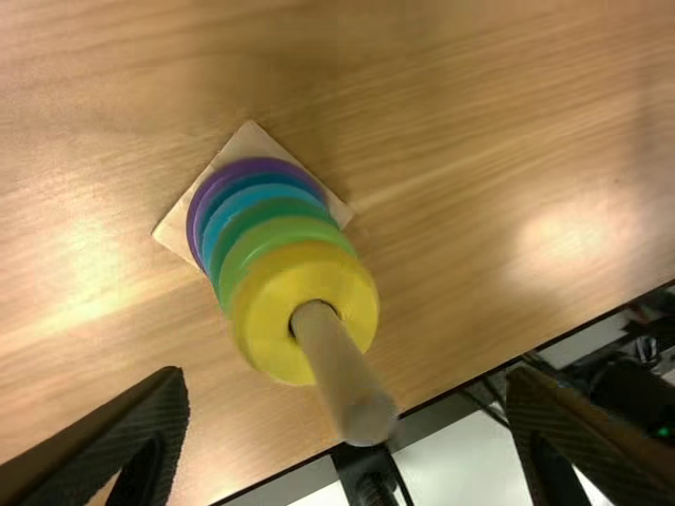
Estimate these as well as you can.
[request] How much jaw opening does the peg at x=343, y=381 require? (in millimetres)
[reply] approx. 14 millimetres
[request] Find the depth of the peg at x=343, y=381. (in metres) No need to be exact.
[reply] approx. 0.10 metres
